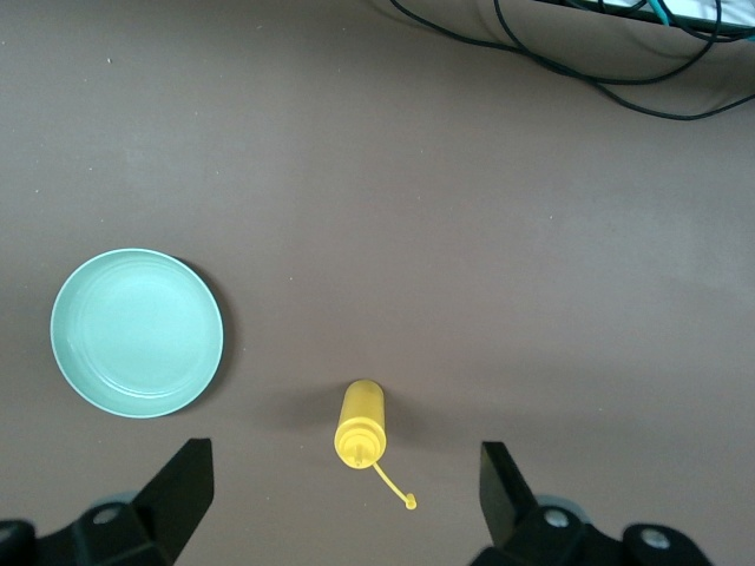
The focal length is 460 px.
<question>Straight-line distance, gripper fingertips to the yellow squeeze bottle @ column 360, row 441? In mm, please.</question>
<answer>259</answer>
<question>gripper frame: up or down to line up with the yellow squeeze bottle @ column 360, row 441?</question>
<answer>down</answer>
